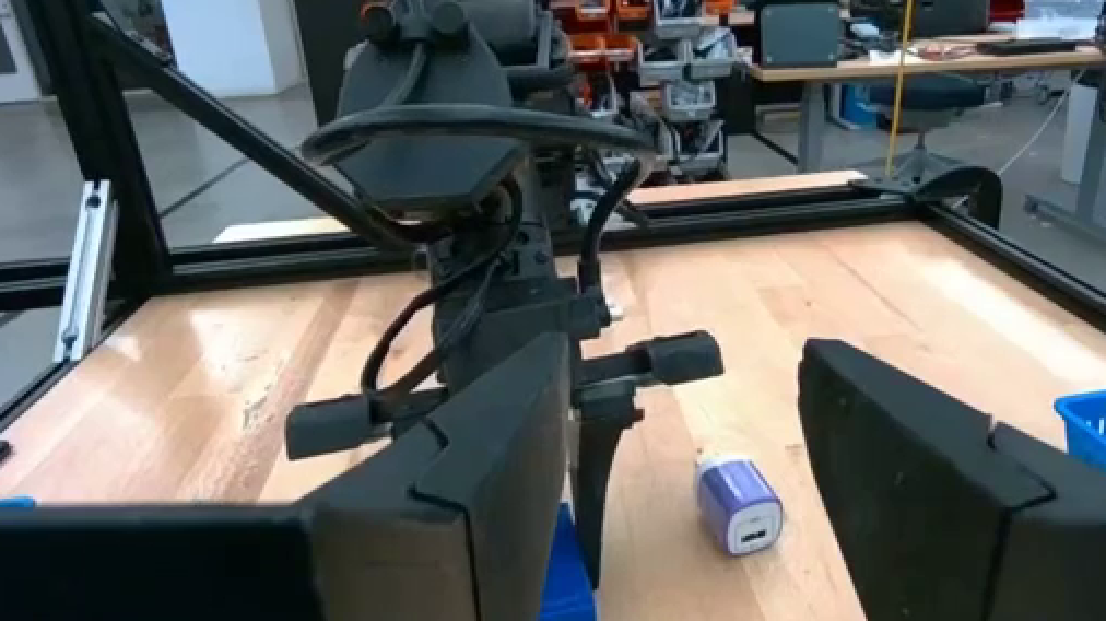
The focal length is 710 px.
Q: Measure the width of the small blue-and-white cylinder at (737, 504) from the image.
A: about 3.8 cm
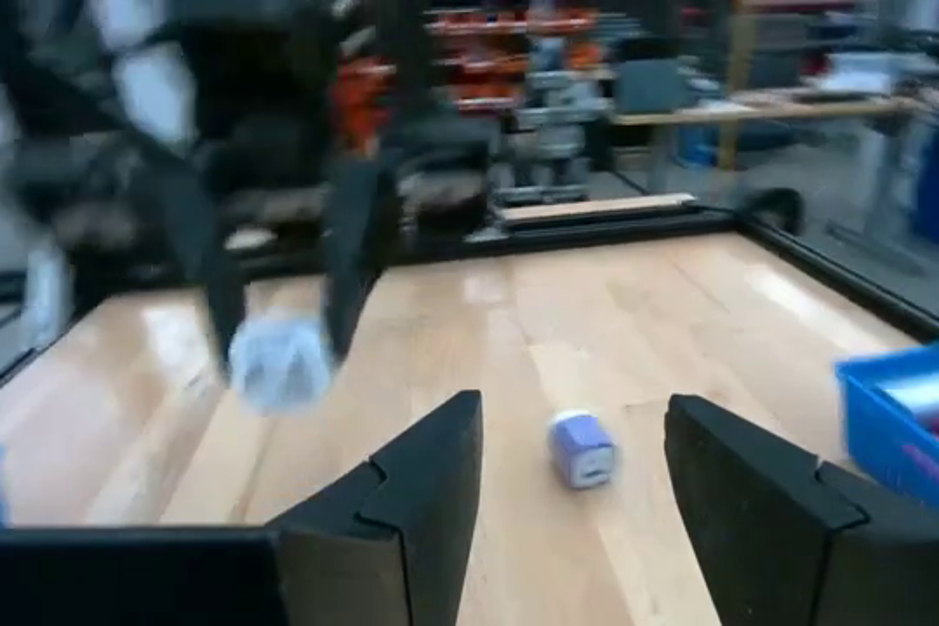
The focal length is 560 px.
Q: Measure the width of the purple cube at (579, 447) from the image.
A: about 3.6 cm
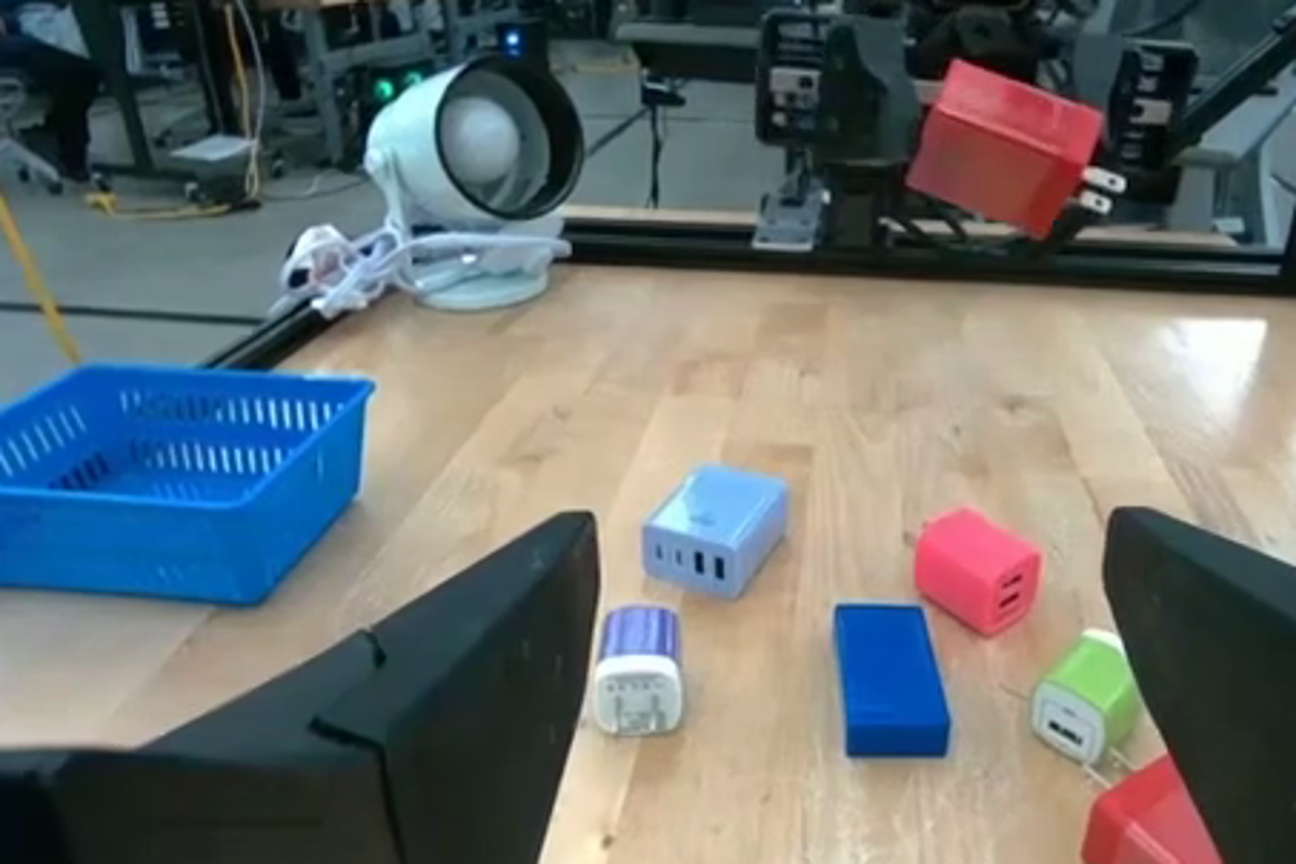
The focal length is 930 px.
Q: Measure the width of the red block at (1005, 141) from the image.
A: about 5.8 cm
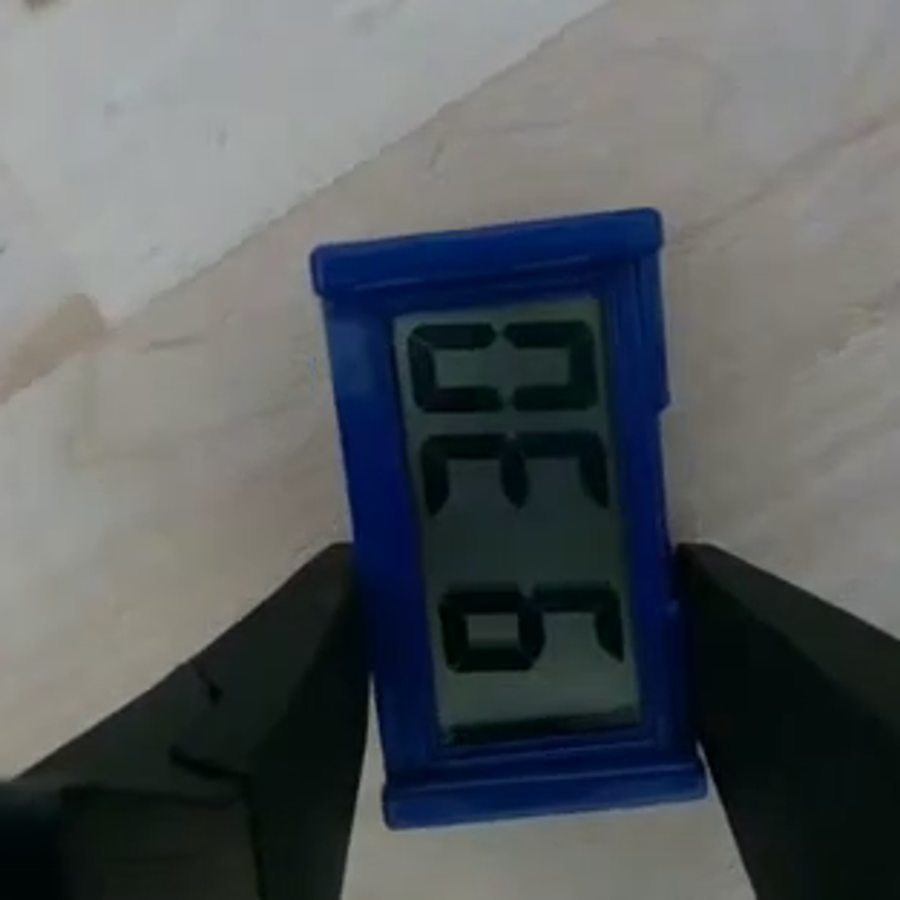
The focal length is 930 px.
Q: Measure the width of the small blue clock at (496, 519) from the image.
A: about 3.2 cm
